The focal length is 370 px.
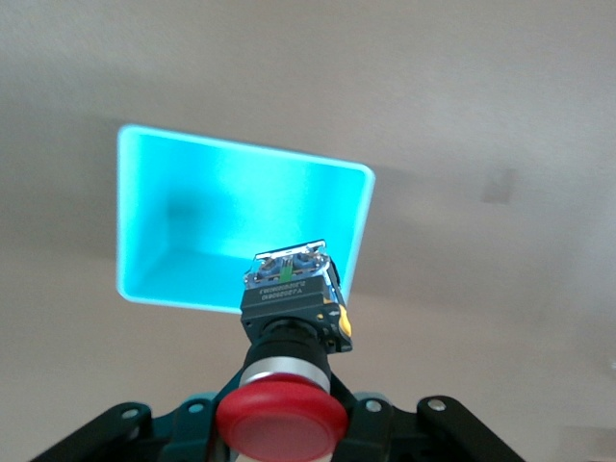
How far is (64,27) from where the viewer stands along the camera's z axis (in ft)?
0.79

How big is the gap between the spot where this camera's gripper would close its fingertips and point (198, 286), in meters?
0.12

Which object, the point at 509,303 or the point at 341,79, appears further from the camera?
the point at 509,303

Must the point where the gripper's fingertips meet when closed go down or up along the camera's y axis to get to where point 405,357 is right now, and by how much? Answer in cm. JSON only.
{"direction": "down", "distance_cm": 5.4}

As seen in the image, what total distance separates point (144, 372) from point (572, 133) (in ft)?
1.36

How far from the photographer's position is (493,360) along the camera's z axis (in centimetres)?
36.1

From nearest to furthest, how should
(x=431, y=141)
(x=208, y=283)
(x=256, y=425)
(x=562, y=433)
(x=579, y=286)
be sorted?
(x=256, y=425)
(x=208, y=283)
(x=431, y=141)
(x=579, y=286)
(x=562, y=433)

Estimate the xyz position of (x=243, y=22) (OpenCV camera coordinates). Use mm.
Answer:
(-46, -142, 248)

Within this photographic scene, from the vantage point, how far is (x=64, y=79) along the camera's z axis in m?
0.25

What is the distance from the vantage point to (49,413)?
34.5 centimetres

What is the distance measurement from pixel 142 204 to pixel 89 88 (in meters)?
0.09

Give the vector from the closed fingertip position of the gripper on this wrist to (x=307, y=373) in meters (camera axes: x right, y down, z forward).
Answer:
(0.009, -0.022, -0.057)

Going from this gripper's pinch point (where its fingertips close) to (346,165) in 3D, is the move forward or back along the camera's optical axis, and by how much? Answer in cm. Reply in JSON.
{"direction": "forward", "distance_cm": 5.3}

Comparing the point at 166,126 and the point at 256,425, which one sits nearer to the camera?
the point at 256,425

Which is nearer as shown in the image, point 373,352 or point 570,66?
point 570,66

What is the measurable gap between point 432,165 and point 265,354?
22.8cm

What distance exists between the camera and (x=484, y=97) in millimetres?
276

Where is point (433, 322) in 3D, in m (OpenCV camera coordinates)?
(0.112, 0.080, 0.341)

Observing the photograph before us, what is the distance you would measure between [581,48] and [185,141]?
0.29m

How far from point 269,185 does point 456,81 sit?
157 mm

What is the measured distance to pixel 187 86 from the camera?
0.850 ft

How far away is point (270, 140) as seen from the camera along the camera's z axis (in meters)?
0.28

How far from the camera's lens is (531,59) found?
0.881 ft

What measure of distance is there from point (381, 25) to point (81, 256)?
0.29m

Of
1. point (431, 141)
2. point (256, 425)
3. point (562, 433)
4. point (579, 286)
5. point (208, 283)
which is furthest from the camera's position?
point (562, 433)

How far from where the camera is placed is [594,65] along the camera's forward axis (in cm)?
27.3

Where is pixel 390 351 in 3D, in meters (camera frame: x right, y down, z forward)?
(0.074, 0.109, 0.349)
